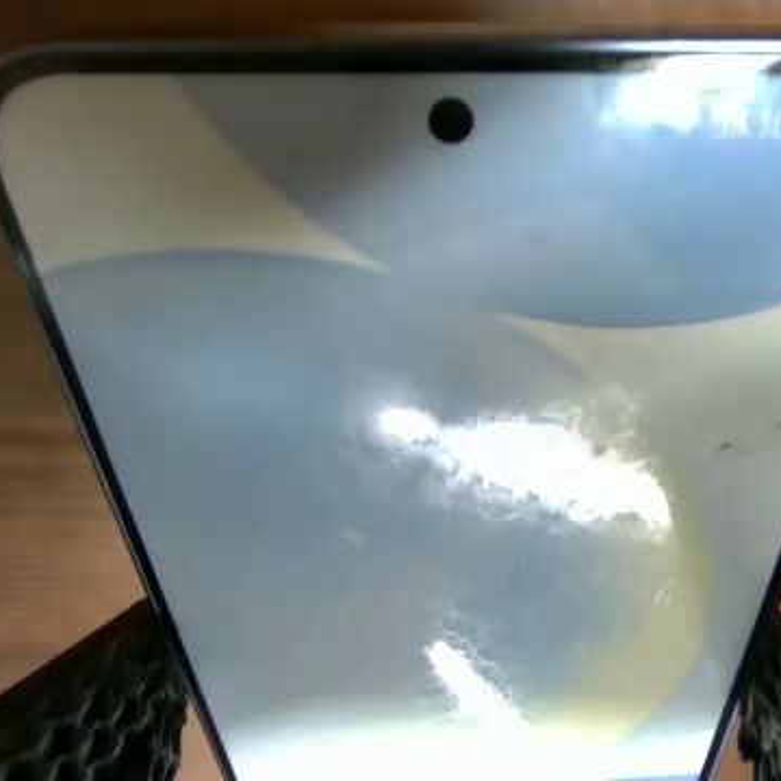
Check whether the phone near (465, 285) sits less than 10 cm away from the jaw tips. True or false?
true
